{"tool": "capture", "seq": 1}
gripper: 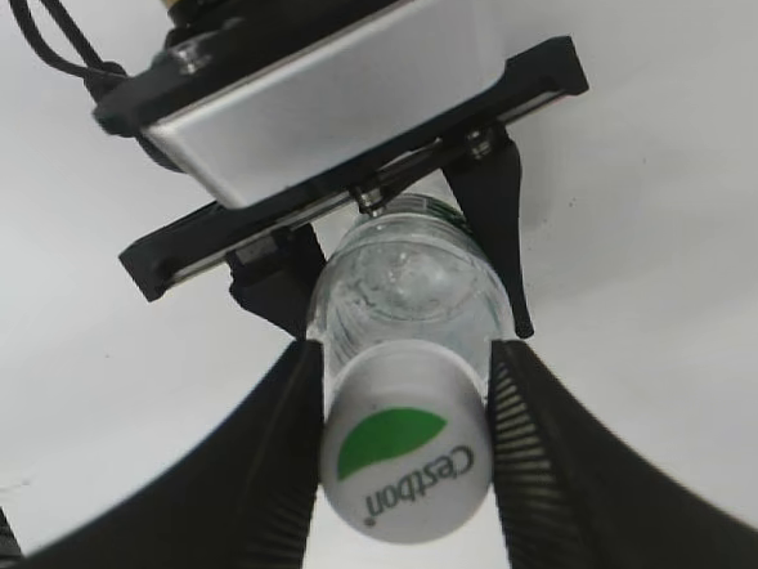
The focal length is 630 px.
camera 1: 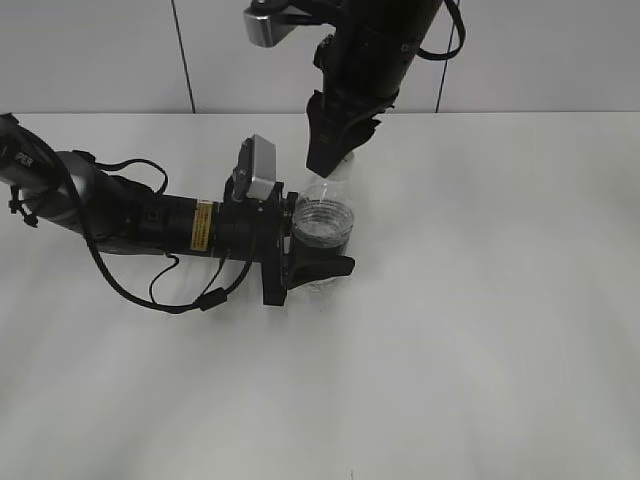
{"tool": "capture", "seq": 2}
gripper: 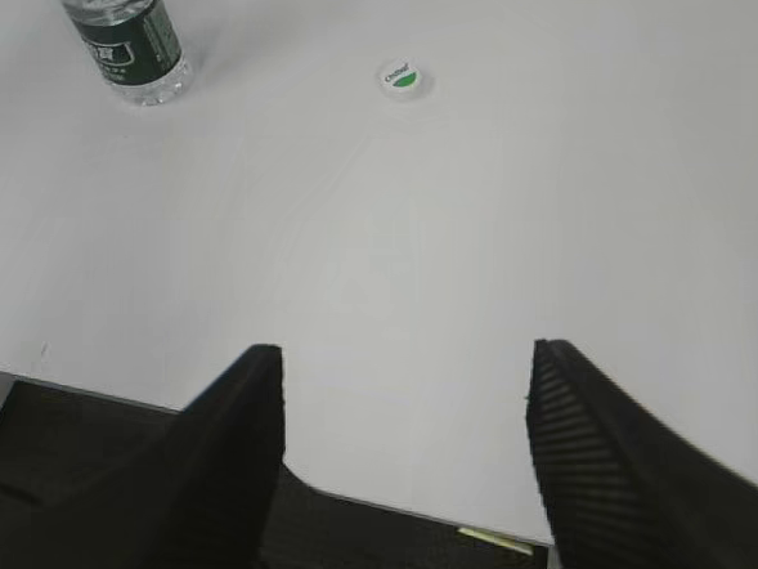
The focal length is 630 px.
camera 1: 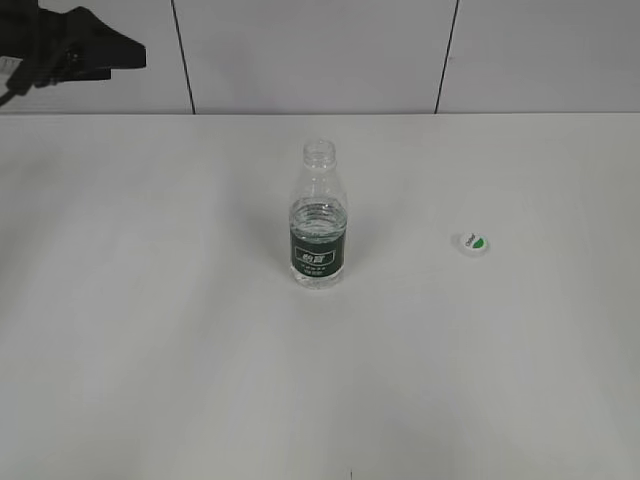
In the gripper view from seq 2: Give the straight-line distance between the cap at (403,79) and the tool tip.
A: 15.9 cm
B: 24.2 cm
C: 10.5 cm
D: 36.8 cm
D: 36.8 cm
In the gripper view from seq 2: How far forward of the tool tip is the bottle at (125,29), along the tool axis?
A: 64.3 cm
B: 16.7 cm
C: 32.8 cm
C: 32.8 cm
